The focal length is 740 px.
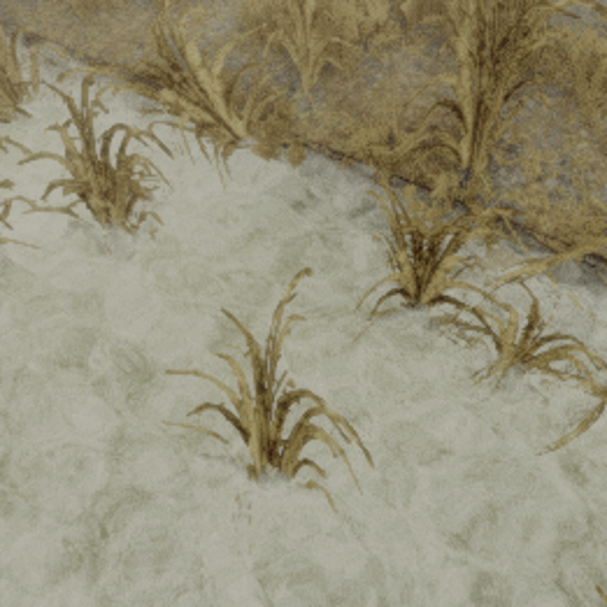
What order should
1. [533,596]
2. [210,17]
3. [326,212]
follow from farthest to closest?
[210,17]
[326,212]
[533,596]

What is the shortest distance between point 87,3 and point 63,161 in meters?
2.13

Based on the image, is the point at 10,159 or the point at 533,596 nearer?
the point at 533,596

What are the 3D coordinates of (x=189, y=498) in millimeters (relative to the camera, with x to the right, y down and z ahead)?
(-607, 968, 4189)

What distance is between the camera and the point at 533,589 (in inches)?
158

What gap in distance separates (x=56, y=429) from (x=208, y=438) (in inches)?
33.6

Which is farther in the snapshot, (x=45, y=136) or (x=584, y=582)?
(x=45, y=136)

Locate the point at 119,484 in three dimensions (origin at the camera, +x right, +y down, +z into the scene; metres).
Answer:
(-0.98, 0.91, 4.22)

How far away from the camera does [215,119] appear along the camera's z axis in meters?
4.58

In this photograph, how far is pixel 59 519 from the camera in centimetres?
410

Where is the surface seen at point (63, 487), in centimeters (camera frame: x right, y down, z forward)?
(-128, 92, 420)

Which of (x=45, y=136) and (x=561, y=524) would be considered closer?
(x=561, y=524)

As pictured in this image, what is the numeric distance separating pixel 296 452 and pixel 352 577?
92cm

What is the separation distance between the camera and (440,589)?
3.98 metres

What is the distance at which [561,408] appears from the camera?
14.8 ft

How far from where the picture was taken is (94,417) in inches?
174

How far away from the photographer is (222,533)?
161 inches

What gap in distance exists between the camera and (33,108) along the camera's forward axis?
17.6ft

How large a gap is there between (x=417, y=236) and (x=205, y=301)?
1.90 m

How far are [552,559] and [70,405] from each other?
2.68m

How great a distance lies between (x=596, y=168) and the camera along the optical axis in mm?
4643

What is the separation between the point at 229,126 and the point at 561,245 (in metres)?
2.19

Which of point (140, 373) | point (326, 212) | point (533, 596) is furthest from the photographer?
point (326, 212)
